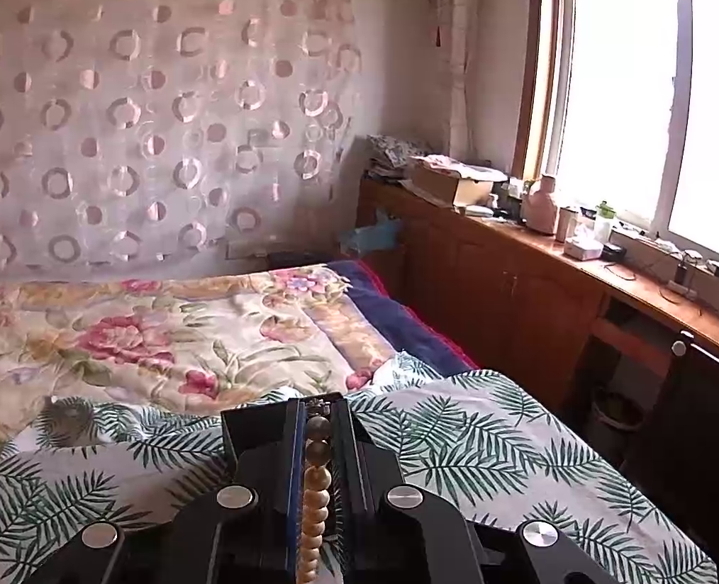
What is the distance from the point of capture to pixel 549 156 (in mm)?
1985

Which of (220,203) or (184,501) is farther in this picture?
(220,203)

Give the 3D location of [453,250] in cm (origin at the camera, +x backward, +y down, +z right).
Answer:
(-188.8, -18.2, 41.5)

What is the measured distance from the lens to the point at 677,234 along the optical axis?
142.5cm

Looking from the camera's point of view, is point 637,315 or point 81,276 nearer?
point 637,315

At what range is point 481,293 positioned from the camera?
1775 millimetres

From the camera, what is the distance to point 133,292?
128.9 centimetres

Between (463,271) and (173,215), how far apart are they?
1.389m

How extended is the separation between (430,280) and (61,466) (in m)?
1.821

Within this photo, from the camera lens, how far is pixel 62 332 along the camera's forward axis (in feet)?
3.341

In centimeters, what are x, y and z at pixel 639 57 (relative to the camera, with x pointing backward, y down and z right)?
(-143.6, -103.7, 127.1)

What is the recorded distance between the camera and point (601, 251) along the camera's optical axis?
1497 mm

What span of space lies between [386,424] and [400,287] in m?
1.702

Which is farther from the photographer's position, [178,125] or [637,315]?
[178,125]

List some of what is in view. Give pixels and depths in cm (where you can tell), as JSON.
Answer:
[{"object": "floral quilt", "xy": [149, 346], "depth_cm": 104.9}, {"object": "pearl necklace", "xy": [309, 531]}]

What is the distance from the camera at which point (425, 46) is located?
7.456ft

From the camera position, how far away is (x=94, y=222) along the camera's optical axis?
1.769m

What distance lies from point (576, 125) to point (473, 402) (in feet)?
5.984
